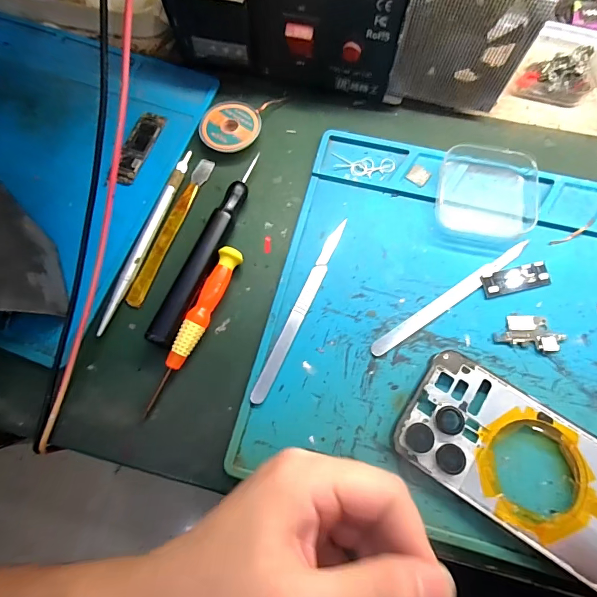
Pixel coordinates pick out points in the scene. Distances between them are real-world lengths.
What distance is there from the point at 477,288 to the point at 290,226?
0.133 m

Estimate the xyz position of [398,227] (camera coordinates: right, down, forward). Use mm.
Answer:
(69, -49, 262)

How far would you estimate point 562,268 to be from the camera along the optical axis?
250mm

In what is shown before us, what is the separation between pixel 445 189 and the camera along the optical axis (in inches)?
10.50

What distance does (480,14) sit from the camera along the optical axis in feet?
0.736

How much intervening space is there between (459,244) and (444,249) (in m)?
0.011

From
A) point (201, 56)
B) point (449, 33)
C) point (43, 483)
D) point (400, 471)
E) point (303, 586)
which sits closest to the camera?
point (303, 586)

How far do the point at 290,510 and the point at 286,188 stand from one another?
209 mm

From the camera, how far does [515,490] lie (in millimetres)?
210

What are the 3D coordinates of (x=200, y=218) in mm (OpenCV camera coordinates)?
(-69, -57, 268)

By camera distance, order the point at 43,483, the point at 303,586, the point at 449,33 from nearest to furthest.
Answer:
the point at 303,586
the point at 449,33
the point at 43,483

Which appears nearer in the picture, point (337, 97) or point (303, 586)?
point (303, 586)

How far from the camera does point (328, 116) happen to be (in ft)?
0.977

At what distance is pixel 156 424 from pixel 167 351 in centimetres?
4.4

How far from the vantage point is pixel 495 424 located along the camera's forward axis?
21.6cm

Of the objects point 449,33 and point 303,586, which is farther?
point 449,33

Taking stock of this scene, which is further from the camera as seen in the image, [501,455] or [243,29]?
[243,29]

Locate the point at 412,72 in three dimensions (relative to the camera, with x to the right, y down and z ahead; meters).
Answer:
(0.082, -0.162, 0.271)

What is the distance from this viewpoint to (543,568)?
19.7 centimetres

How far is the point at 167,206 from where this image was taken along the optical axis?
268mm

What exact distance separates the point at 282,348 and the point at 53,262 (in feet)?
0.529

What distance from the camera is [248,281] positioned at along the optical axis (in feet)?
0.838

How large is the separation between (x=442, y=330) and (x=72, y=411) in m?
0.235
